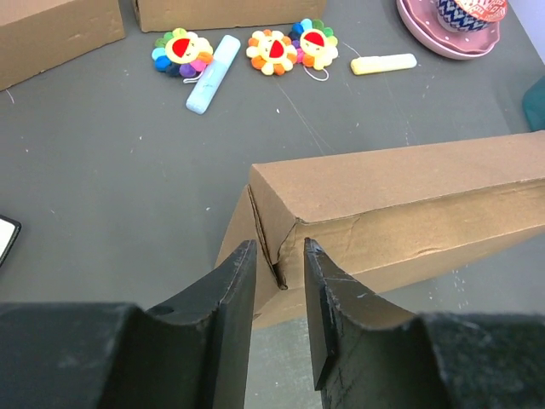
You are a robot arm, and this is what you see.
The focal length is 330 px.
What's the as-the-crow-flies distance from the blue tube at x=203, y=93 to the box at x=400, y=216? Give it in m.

Close to 0.284 m.

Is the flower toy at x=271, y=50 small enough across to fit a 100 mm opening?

yep

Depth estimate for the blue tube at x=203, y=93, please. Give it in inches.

15.1 in or so.

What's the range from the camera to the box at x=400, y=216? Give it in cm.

Close to 18.7 cm.

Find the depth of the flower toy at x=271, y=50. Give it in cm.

I'd estimate 42.8 cm.

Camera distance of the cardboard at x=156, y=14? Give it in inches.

Looks like 15.3 in.

